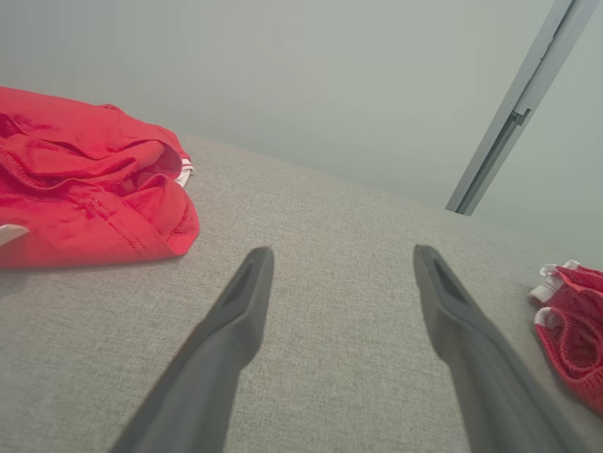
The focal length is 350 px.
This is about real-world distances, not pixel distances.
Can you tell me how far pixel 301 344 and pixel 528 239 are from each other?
403 mm

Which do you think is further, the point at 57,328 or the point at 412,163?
the point at 412,163

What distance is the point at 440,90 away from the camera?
641 millimetres

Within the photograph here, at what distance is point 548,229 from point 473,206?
0.652 feet

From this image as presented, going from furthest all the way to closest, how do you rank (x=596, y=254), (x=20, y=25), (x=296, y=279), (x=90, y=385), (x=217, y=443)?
(x=596, y=254), (x=20, y=25), (x=296, y=279), (x=90, y=385), (x=217, y=443)

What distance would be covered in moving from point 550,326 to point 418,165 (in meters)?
0.510

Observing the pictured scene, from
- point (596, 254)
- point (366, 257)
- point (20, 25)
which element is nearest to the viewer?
point (366, 257)

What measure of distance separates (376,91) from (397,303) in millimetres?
503

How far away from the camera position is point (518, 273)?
0.352 meters

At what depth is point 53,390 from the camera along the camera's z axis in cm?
17.6

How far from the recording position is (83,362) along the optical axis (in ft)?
0.620

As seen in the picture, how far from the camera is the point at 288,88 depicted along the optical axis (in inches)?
26.28

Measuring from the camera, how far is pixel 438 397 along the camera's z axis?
8.25 inches

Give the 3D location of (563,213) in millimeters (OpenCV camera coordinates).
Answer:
(608, -30, 740)

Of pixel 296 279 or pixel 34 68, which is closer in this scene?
pixel 296 279

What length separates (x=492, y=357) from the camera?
62 mm

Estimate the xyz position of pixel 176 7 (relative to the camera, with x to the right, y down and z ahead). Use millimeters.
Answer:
(-207, -365, 613)

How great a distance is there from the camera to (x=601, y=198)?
0.704 metres

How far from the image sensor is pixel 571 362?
0.228m

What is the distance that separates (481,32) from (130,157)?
2.025ft

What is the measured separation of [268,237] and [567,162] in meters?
0.721

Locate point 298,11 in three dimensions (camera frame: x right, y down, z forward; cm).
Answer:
(-0.5, -36.5, 60.0)

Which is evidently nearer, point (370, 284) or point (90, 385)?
point (90, 385)
